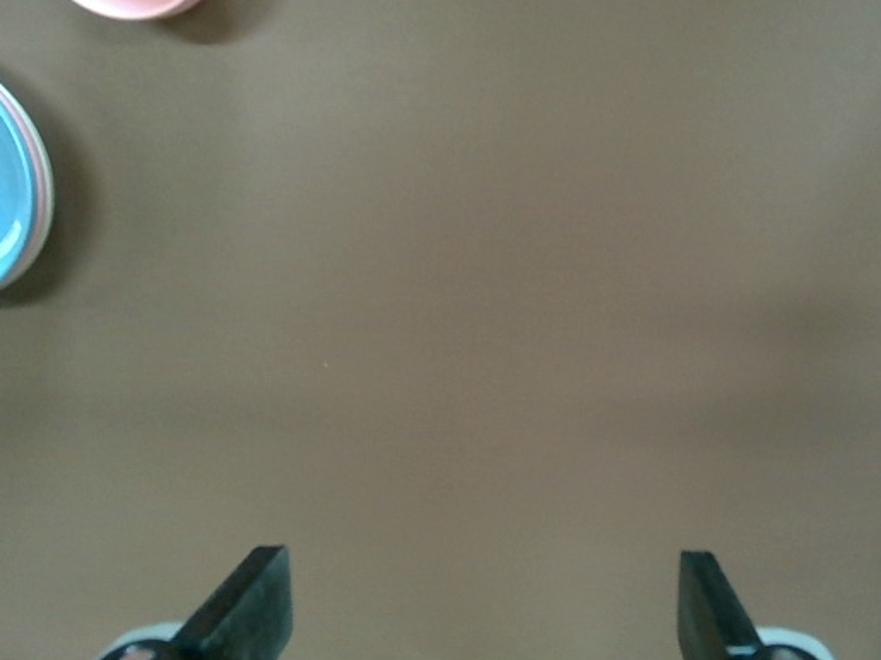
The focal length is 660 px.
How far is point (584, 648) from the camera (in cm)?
62.1
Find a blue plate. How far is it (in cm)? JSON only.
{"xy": [7, 159], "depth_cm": 51.1}
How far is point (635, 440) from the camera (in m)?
0.568
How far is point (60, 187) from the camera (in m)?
0.530
